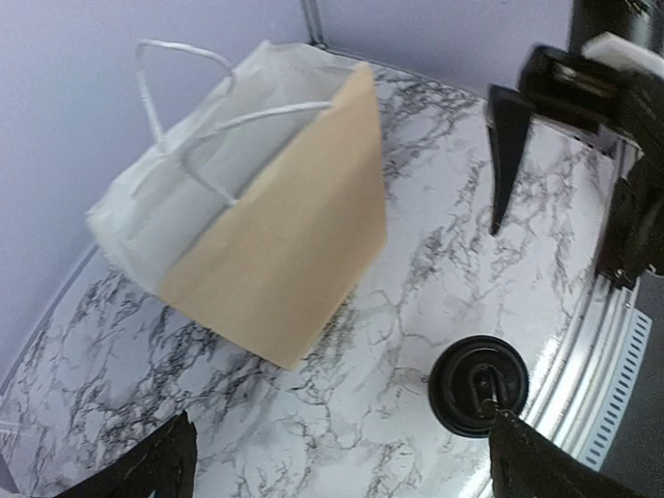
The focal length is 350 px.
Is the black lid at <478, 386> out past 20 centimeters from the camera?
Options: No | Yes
Yes

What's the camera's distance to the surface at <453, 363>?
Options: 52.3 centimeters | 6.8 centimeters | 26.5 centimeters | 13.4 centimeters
26.5 centimeters

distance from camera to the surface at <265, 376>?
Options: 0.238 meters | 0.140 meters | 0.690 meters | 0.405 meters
0.405 meters

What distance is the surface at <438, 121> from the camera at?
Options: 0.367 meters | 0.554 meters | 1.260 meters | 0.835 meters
0.554 meters

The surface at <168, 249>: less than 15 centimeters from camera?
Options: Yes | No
No

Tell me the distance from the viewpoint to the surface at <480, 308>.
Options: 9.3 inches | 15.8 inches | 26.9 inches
15.8 inches

